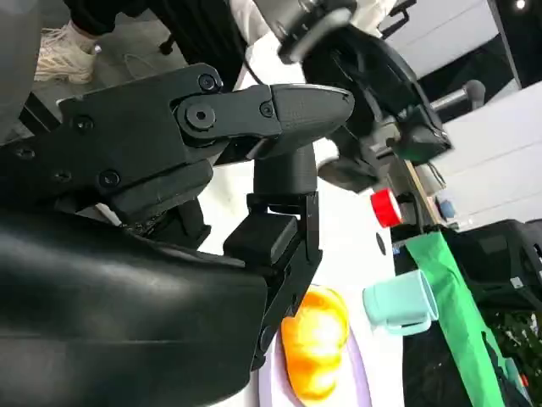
[request] Would you say the point at (217,17) or the bread @ (317,339) is farther from the camera?
[reply] point at (217,17)
[request] Would you say the point at (311,314) or the point at (379,61) is farther from the camera?
[reply] point at (311,314)
[request] Would you say the point at (42,88) or the point at (380,63) is farther from the camera?
[reply] point at (42,88)
